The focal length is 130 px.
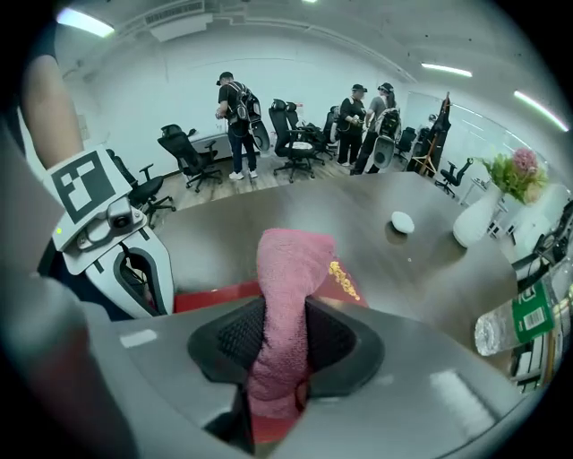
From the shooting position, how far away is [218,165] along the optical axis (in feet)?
8.288

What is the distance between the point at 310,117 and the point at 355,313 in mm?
3536

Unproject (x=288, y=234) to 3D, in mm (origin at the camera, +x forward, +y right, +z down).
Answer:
(123, 2, 4)

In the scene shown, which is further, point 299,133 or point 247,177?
point 247,177

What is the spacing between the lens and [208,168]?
2.061 m

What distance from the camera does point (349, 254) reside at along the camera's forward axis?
9.19 inches

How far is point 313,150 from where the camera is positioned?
178.5 cm

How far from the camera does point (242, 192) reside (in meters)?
1.771

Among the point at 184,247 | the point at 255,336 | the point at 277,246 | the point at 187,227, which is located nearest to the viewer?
the point at 255,336

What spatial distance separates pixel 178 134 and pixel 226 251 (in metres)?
1.882

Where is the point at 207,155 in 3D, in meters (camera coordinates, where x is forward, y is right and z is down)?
(1.724, -1.191, -1.134)

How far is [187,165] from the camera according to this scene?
1552 millimetres

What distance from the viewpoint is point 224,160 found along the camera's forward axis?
260.1cm

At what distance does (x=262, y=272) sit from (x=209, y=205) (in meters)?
0.322

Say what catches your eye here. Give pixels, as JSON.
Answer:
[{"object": "bottle", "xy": [499, 331]}]

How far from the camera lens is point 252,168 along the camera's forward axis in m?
2.045

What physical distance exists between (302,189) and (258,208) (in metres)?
0.146
